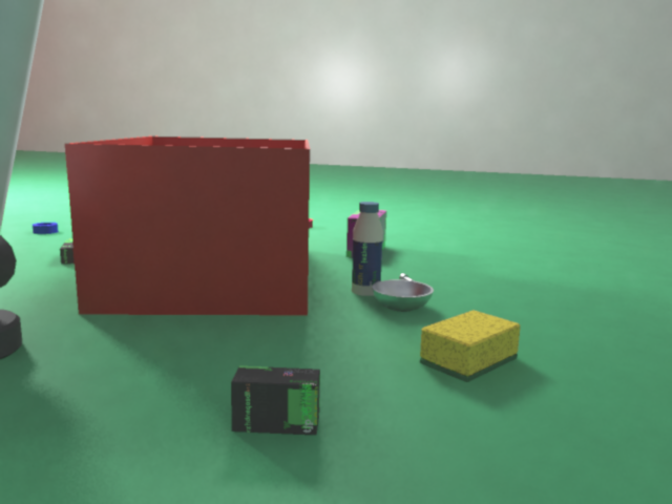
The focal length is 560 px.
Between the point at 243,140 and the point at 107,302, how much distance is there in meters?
0.464

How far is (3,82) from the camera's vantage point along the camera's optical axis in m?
0.535

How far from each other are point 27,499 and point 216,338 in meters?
0.303

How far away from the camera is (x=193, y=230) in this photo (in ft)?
2.368

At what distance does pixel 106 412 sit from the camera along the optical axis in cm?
49.5

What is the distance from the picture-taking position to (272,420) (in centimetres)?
46.4

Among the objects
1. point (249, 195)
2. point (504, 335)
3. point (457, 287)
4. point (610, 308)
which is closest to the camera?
point (504, 335)

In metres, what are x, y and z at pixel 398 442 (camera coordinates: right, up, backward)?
(0.051, -0.155, -0.458)

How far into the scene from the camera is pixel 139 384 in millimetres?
547

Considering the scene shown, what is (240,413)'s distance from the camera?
1.520ft

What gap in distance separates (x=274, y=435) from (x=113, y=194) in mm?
399

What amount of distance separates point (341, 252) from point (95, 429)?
71.3 centimetres

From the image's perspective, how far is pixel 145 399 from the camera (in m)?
0.518

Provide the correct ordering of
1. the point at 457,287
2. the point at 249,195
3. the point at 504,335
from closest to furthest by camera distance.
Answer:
the point at 504,335 → the point at 249,195 → the point at 457,287

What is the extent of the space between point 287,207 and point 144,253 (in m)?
0.193

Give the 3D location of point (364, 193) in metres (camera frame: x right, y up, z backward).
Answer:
(0.108, 0.217, -2.101)

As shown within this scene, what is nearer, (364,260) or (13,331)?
(13,331)

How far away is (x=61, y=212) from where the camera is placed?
4.988 feet

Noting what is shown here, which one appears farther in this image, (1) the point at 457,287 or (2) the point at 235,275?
(1) the point at 457,287

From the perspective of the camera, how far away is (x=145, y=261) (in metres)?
0.727

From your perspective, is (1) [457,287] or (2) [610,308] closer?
(2) [610,308]

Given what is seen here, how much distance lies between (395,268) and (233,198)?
39.5 cm

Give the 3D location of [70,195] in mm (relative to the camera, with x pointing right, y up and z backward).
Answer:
(-331, 70, -703)
